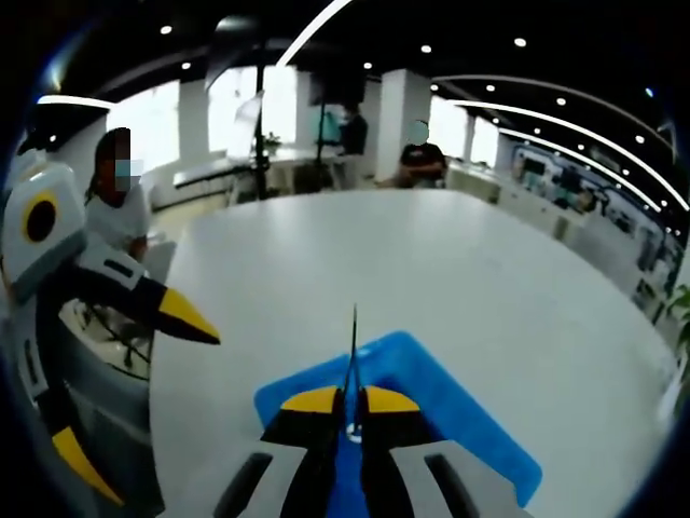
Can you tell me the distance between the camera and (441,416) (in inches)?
5.50

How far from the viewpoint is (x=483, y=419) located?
10.9 cm

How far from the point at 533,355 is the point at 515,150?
6593 mm

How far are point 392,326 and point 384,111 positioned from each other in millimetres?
4000

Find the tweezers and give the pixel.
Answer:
[353, 346]

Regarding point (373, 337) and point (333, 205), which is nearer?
point (373, 337)

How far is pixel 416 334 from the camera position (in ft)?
0.793

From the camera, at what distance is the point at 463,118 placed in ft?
12.374

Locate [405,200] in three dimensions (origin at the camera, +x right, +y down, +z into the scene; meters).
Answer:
(0.194, -0.256, 0.721)

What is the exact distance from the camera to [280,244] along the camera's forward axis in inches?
15.74

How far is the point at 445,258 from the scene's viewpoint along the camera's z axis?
0.394 meters

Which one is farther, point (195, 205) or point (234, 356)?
point (195, 205)

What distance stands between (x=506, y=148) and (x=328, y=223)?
6.266 m

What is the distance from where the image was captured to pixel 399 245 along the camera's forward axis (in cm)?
42.2

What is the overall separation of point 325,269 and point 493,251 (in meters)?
0.380

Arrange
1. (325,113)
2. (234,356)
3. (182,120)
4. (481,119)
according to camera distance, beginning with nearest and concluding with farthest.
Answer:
(234,356) < (325,113) < (182,120) < (481,119)

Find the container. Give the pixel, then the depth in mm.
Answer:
(454, 416), 130 mm

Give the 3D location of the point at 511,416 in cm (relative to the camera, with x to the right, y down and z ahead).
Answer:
(15.8, 13.5, 14.8)

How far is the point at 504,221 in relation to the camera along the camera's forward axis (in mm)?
682
